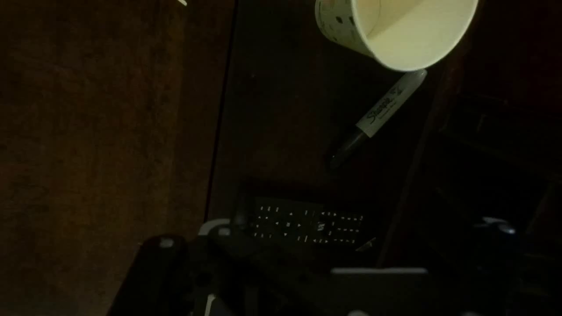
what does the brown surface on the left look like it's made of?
Wood
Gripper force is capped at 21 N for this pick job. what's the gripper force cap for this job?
The gripper force cap is 21 N.
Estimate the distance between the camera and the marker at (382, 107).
~32.2 centimetres
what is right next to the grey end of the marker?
A pale cup
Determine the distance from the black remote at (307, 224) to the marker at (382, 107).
~14.4 centimetres
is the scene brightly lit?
No, it's very dark.
